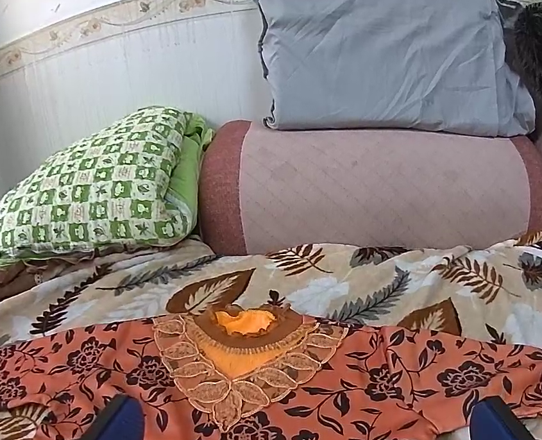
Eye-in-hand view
(1) From this vantage point, how far off is the leaf-patterned blanket located at column 362, row 278, in cm?
Solution: 68.1 cm
(2) Along the viewing direction, how far away is the pink bolster located at column 374, row 188, in cm?
Solution: 78.3 cm
(3) Depth of the green checked pillow located at column 92, row 188 from the viewer, in cm?
Solution: 76.1 cm
(4) Find the distance between point column 438, row 339 and the camera. (Unit: cm)
Solution: 49.7 cm
(5) how far away is the grey pillow located at column 388, row 58 from the camera in this shot
(Unit: cm)
Solution: 81.8 cm
(6) Could you work out the distance between the leaf-patterned blanket located at column 362, row 278 and the pink bolster located at column 374, row 188, in cm?
Solution: 20.1 cm
(7) please estimate depth for point column 367, row 194
(Unit: cm)
Solution: 78.4 cm
(8) How much distance separates the camera from point column 467, row 134, in cm?
Solution: 82.6 cm
